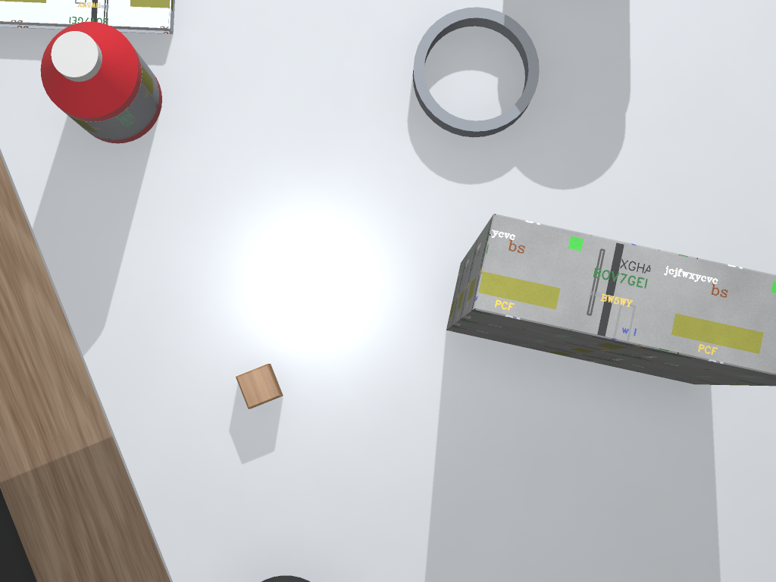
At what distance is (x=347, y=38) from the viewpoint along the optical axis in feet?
3.346

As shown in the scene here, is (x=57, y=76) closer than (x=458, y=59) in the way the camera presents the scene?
Yes

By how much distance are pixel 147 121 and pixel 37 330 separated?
3.272 feet

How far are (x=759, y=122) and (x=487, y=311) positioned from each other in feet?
1.349

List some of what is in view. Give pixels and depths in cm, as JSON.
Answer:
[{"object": "box", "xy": [617, 305], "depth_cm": 70.1}, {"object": "bottle", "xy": [101, 82], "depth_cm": 89.5}]

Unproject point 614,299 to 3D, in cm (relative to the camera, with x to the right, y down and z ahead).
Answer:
(11.7, 0.4, 70.1)

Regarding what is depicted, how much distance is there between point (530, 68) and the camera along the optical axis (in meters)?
0.995

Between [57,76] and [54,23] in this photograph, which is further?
[54,23]

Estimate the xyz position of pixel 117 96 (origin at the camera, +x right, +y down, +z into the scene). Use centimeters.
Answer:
(-18.0, -12.9, 90.9)

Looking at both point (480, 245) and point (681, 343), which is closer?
point (681, 343)

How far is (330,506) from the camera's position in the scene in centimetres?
99.8

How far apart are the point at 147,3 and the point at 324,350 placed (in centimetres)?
28.6

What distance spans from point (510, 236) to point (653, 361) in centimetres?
16.9

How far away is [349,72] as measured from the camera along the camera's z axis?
1.018 m

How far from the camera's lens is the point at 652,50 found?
3.347 ft

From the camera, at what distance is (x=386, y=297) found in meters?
1.008

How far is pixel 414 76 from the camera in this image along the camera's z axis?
3.261 feet

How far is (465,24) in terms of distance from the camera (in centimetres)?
101.4
